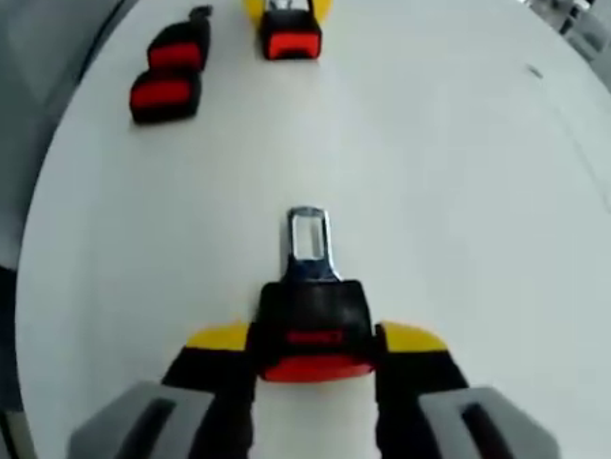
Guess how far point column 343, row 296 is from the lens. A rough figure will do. 129 millimeters
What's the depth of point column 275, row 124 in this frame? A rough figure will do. 190 millimeters
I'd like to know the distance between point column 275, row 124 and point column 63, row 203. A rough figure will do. 168 millimeters
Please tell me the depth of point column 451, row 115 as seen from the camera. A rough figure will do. 215 millimeters
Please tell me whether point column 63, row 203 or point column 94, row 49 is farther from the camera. Point column 94, row 49
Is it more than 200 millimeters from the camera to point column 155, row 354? No
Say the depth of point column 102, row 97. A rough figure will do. 192 millimeters
